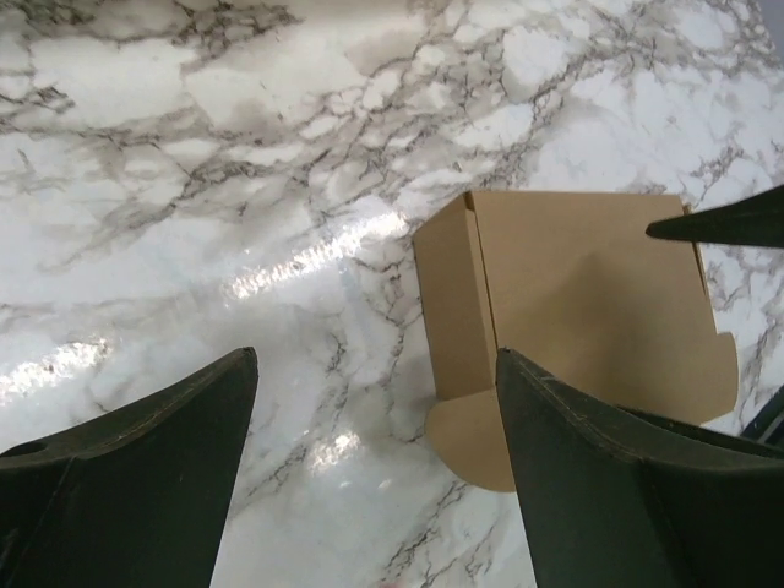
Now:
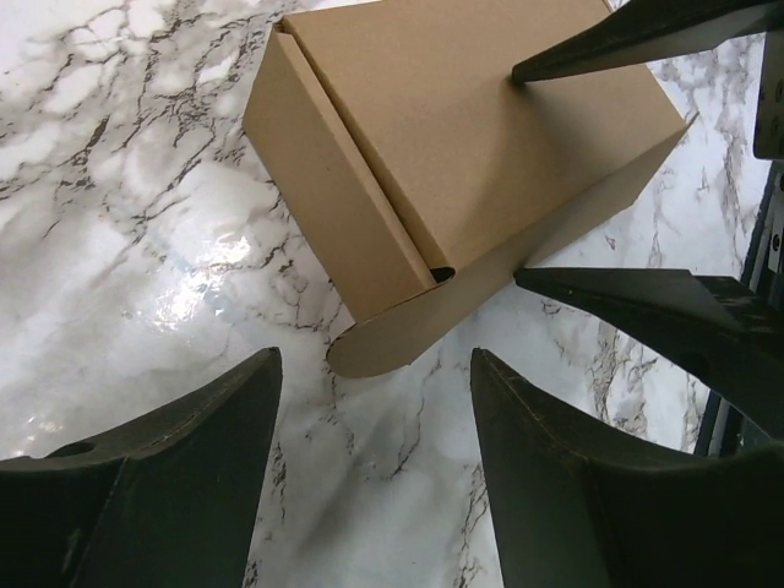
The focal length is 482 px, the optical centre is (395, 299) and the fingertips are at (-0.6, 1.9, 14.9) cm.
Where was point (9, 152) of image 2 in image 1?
[274, 151]
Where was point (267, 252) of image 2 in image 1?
[387, 264]
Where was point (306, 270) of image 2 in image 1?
[406, 285]
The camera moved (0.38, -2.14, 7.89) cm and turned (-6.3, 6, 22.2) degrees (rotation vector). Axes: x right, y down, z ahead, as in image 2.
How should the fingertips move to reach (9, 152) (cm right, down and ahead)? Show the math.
Match in image 1: (274, 151)
Lens distortion: small
Without the rotation = (274, 151) rotated by (6.3, -6, -22.2) degrees = (152, 157)
Parallax in x = 152 - 9 = 143 px
Pixels from centre = 152 - 395 = -243 px
Depth = (focal length * move right - pixels from centre * move ahead) / parallax = (482 * 0.38 - (-243) * 7.89) / 143 = (183.16 - (-1917.27)) / 143 = 2100.43 / 143 = 14.7 cm
Right of the camera: about -12.0 cm
Down from the camera: about -4.6 cm
From the fingertips = (right, down, depth) - fingertips = (-12.0, -4.6, 14.7) - (-0.6, 1.9, 14.9) = (-11.4, -6.5, -0.2) cm
Would closing now pinch that exact spot? no
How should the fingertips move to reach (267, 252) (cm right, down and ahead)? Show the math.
Match in image 1: (387, 264)
Lens distortion: small
Without the rotation = (387, 264) rotated by (6.3, -6, -22.2) degrees = (314, 226)
Parallax in x = 314 - 267 = 47 px
Pixels from centre = 314 - 395 = -81 px
Depth = (focal length * move right - pixels from centre * move ahead) / parallax = (482 * 0.38 - (-81) * 7.89) / 47 = (183.16 - (-639.09)) / 47 = 822.25 / 47 = 17.5 cm
Right of the camera = (x - centre x) * depth / focal length = (267 - 395) * 17.5 / 482 = -4.6 cm
Down from the camera = (y - centre y) * depth / focal length = (252 - 299) * 17.5 / 482 = -1.7 cm
From the fingertips = (right, down, depth) - fingertips = (-4.6, -1.7, 17.5) - (-0.6, 1.9, 14.9) = (-4.0, -3.6, 2.6) cm
Would closing now pinch that exact spot? no
